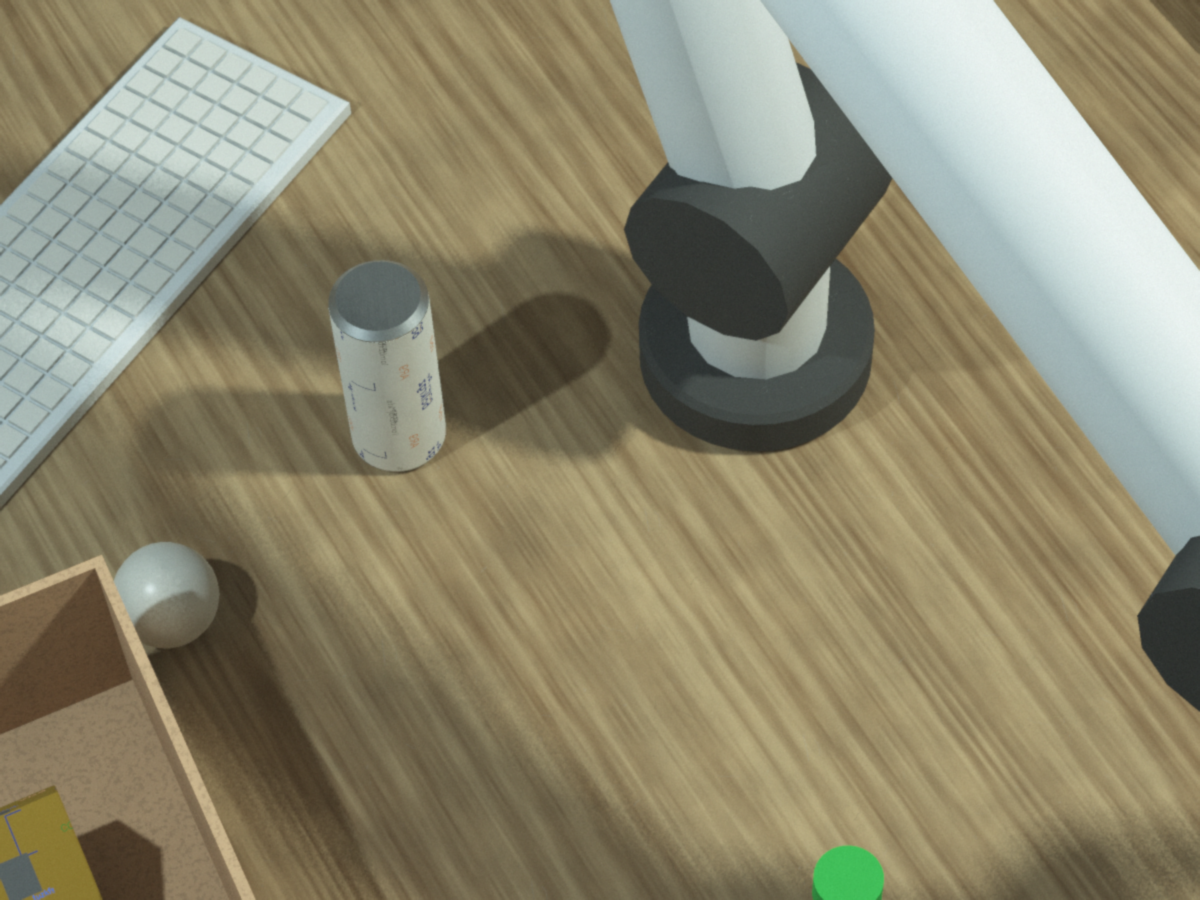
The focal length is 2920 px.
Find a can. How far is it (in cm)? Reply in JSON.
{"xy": [388, 364], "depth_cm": 154.1}
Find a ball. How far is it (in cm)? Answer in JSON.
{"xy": [168, 593], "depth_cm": 153.2}
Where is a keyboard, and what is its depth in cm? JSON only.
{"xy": [137, 222], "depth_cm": 171.2}
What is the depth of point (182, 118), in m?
1.758
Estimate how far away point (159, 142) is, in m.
1.745
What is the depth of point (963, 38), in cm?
120.1
